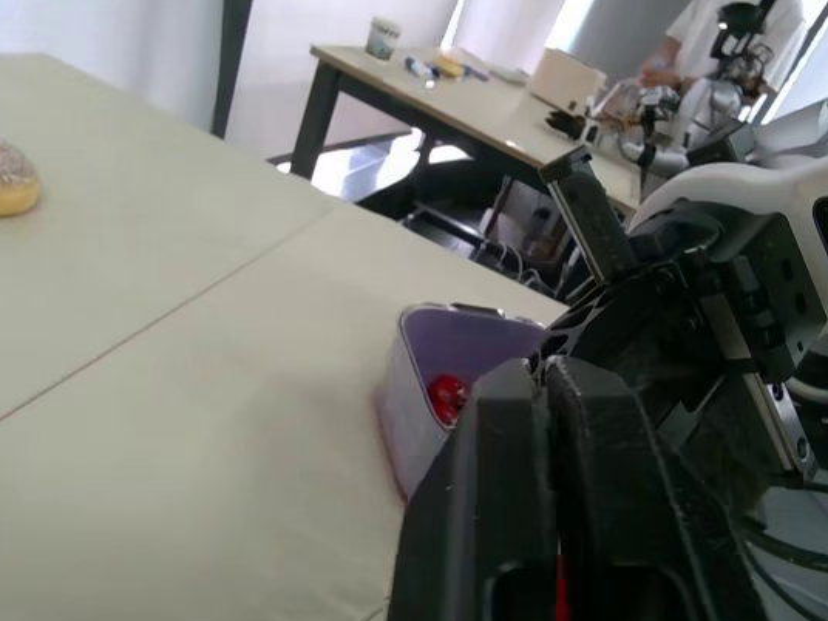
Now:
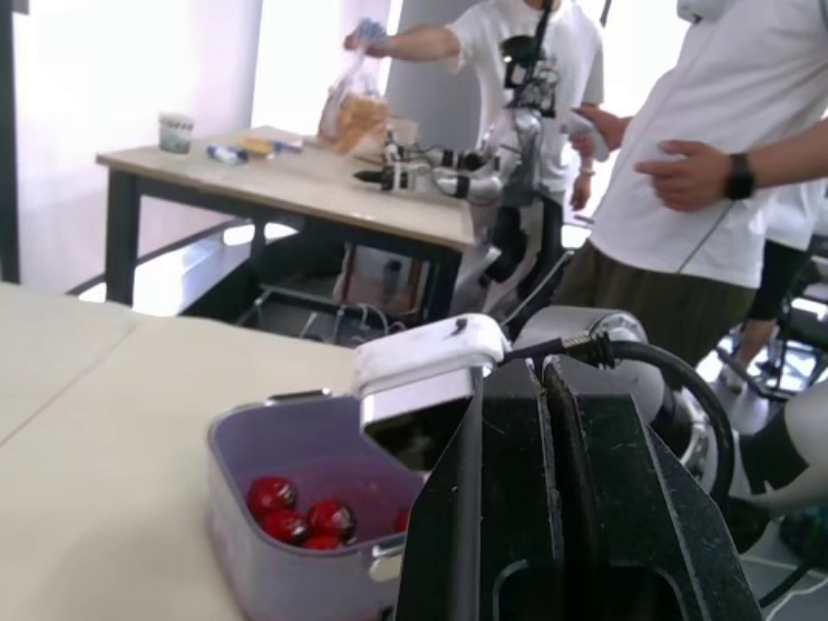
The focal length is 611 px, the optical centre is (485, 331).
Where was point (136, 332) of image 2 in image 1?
[333, 214]
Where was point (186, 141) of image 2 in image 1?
[389, 48]
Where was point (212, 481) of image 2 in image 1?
[394, 364]
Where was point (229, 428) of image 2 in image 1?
[417, 321]
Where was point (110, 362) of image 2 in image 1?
[307, 235]
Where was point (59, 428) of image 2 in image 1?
[264, 282]
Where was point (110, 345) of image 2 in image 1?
[308, 220]
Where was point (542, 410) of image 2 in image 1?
on the gripper
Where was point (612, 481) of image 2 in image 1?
on the gripper
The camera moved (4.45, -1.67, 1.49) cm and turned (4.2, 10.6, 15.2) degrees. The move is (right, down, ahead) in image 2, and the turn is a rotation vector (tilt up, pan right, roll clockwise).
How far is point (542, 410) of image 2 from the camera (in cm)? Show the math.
In image 1: it moves with the camera, so can't triangulate
Estimated depth ≈ 7.6 cm
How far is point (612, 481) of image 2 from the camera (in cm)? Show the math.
In image 1: it moves with the camera, so can't triangulate
Estimated depth ≈ 6.4 cm
